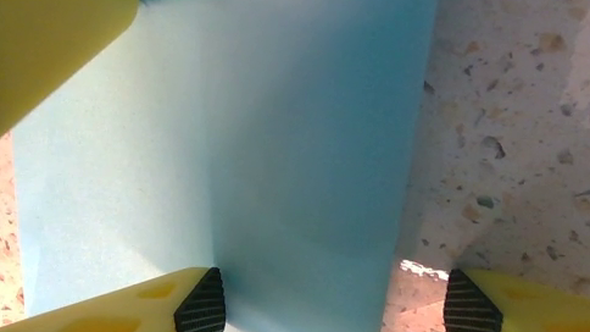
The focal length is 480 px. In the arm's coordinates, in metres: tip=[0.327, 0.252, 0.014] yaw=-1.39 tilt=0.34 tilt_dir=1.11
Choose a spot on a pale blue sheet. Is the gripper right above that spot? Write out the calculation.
Pale blue sheet: pixel (290, 60)
Where the gripper would land: (343, 274)
Offset right in the image ≈ -0.010 m
Offset up in the image ≈ 0.045 m
Image right, in the arm's axes = (cos(yaw), sin(yaw)) = (cos(-1.39), sin(-1.39)) = (0.180, -0.984)
Image up, in the arm's axes = (-sin(yaw), cos(yaw)) = (0.984, 0.180)
Move = offset right · image right + offset up · image up = -0.010 · (0.180, -0.984) + 0.045 · (0.984, 0.180) = (0.042, 0.018) m
Goal = tip + move = (0.327, 0.252) + (0.042, 0.018) = (0.369, 0.270) m
Distance to move = √(0.042² + 0.018²) = 0.046 m
Lined up (within 0.02 m)? 0.046 ≥ 0.02, so no
